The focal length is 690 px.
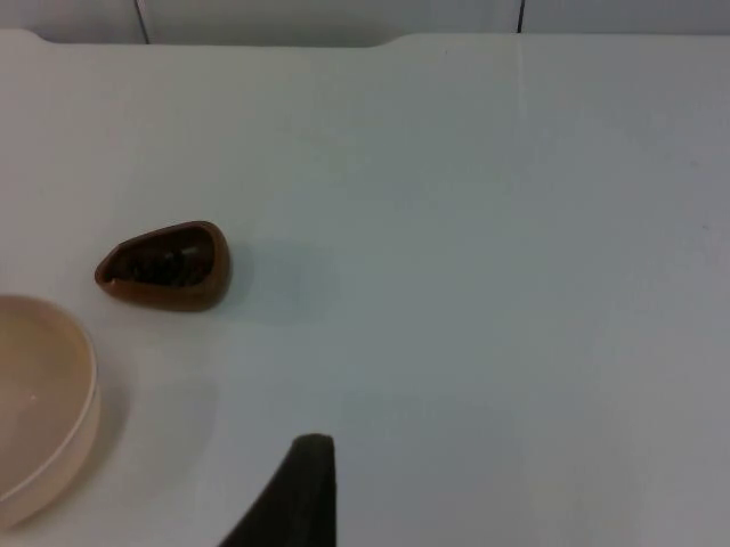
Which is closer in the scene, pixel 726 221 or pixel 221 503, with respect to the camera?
pixel 221 503

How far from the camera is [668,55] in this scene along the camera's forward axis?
68.2 cm

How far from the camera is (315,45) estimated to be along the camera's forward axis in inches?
29.79

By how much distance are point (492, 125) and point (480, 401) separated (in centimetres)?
28.8

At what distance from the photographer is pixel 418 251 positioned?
52.7 cm

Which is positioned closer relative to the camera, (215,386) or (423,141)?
(215,386)

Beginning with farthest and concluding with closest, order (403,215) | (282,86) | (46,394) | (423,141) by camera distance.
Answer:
(282,86) > (423,141) > (403,215) > (46,394)

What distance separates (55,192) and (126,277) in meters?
0.15

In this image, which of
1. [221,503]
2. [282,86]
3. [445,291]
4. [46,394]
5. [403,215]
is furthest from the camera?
[282,86]

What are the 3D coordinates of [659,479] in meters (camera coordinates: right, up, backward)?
(0.170, -0.107, -0.402)

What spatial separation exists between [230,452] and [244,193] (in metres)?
0.24

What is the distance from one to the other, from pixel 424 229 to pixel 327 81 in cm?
22.4

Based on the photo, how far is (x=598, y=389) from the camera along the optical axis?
17.43 inches

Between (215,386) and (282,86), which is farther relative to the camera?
(282,86)

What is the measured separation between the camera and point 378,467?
414 mm

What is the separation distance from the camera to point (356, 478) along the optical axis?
1.347 ft

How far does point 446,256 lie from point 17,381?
12.05 inches

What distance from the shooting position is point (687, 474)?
1.323ft

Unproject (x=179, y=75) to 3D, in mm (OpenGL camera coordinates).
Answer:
(-183, 217, -696)

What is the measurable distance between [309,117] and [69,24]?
0.32m

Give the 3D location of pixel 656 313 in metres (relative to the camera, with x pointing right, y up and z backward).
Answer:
(0.200, -0.014, -0.480)

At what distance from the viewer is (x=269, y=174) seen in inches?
23.31

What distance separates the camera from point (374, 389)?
449 mm
